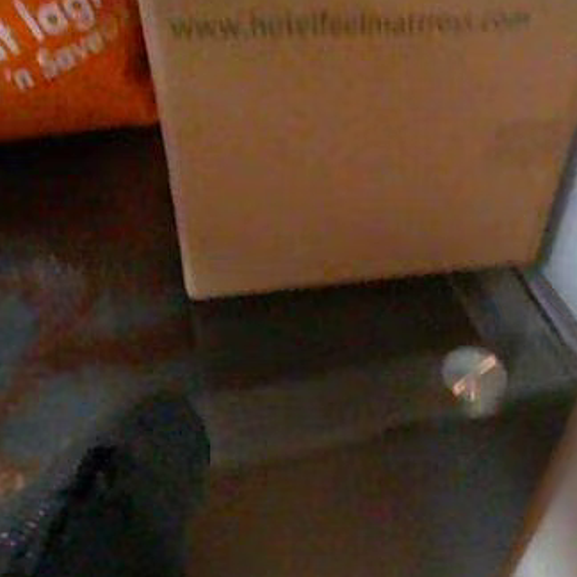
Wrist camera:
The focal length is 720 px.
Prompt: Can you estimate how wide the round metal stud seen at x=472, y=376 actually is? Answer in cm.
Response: 3cm.

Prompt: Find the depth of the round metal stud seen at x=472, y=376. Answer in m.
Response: 0.31m.

